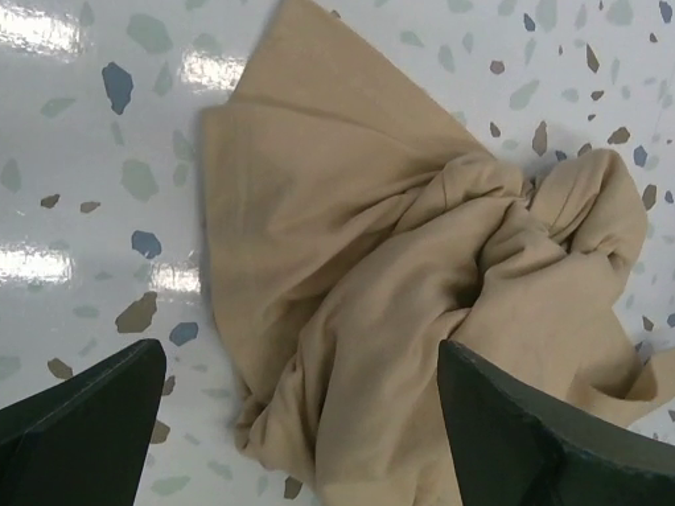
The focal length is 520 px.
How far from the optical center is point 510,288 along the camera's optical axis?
23.6 centimetres

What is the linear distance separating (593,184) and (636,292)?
0.494ft

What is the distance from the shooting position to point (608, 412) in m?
0.363

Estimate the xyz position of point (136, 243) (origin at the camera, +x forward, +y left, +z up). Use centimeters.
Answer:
(24.8, 9.8, 0.4)

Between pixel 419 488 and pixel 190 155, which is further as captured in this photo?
pixel 419 488

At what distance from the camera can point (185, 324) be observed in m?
0.267

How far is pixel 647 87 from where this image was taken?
34.5 centimetres

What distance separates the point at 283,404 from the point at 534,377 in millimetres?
129

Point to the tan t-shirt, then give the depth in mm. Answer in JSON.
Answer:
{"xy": [383, 246], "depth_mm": 255}

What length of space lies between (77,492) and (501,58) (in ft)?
0.968

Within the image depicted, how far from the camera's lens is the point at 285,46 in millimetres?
253

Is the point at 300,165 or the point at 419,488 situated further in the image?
the point at 419,488

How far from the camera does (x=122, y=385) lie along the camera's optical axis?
113 millimetres

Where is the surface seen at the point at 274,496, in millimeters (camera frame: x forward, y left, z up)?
(312, 39, -150)

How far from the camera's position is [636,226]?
292mm

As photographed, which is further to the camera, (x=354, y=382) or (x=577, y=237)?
(x=577, y=237)

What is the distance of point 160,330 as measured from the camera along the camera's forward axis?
0.262 meters

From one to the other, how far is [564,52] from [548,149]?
0.191 feet
